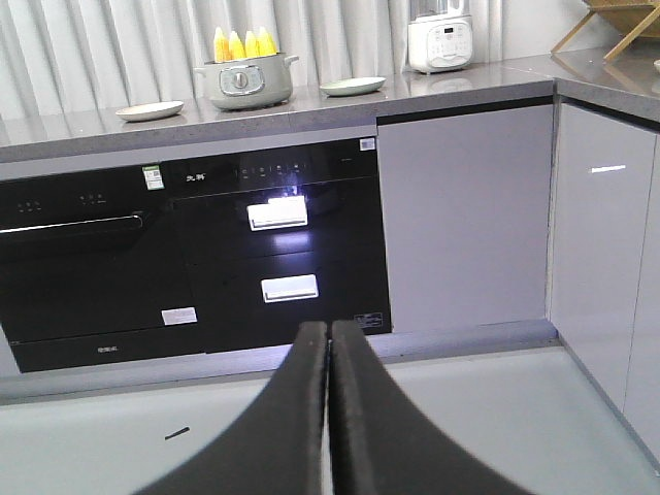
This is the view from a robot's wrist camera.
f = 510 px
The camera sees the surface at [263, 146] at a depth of 1.4m.
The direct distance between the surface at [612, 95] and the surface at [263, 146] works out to 0.8m.
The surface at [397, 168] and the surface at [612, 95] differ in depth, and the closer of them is the surface at [612, 95].
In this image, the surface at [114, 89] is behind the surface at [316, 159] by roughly 0.5m.
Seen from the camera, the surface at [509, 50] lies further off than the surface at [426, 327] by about 0.3m.
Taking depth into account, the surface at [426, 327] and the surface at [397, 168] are 0.5m apart.
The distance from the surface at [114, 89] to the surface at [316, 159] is 1.0m.
